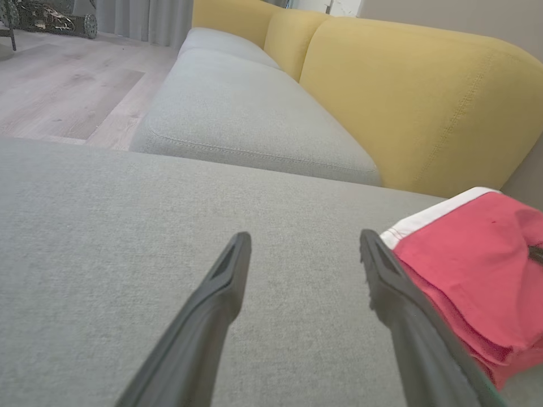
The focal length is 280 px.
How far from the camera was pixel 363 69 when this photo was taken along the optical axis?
0.889 meters

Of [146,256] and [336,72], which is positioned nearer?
[146,256]

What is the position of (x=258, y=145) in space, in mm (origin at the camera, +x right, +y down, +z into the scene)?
(-24, -118, 578)

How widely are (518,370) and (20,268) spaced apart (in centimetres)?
38.5

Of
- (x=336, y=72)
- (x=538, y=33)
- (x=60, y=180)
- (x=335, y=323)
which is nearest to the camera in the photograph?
(x=335, y=323)

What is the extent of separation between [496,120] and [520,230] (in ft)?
1.466

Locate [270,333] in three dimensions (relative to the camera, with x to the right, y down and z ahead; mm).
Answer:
(-1, 92, 191)

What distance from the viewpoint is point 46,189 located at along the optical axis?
277 millimetres

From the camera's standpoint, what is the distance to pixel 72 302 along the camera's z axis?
0.185 metres

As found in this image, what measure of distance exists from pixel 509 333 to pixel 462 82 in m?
0.540

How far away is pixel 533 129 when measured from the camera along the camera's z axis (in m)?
0.570

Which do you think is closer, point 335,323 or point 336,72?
point 335,323

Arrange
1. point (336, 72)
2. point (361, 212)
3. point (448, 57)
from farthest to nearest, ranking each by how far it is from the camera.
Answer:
1. point (336, 72)
2. point (448, 57)
3. point (361, 212)

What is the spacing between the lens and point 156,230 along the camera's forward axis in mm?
254

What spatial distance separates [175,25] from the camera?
3152 millimetres

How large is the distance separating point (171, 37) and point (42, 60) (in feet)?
5.662

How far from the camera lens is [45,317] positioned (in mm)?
174

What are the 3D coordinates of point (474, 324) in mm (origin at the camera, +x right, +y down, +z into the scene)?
(165, 99, 201)

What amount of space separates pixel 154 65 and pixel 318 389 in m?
2.671

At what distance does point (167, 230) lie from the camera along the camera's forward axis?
25.6 centimetres

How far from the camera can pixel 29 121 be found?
114.2cm

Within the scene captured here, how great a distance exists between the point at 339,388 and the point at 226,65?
1.146 metres

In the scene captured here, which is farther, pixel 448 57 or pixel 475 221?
pixel 448 57
